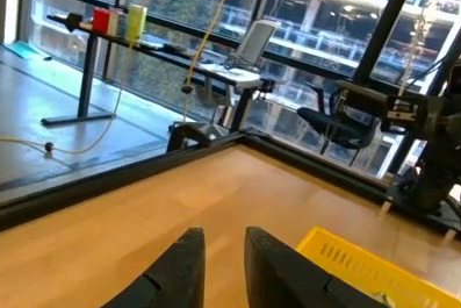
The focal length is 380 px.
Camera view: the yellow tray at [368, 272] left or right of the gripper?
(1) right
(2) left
1

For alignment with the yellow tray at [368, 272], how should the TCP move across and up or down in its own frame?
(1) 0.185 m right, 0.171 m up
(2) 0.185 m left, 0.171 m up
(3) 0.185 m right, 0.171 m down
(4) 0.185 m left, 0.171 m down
3

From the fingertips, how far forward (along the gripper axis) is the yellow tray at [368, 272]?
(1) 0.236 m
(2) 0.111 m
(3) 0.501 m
1

